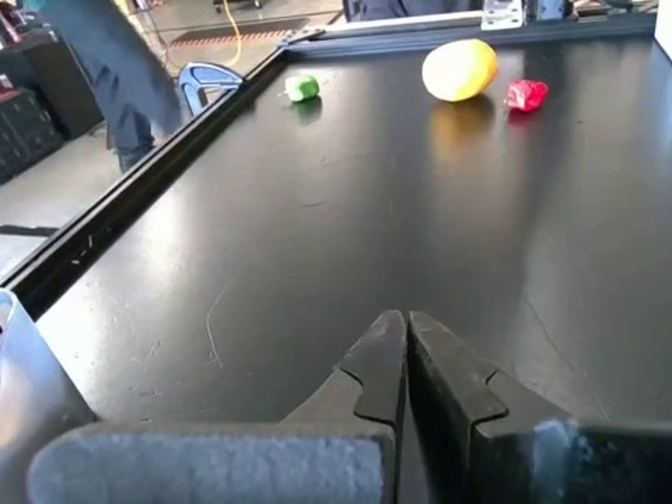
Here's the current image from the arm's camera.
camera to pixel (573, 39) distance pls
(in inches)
21.2 in

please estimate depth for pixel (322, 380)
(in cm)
23.2 cm

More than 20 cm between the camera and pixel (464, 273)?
yes

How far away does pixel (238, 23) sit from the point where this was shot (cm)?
469.2 cm

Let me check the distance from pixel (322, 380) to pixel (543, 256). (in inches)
5.9 in

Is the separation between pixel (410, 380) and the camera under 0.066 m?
no

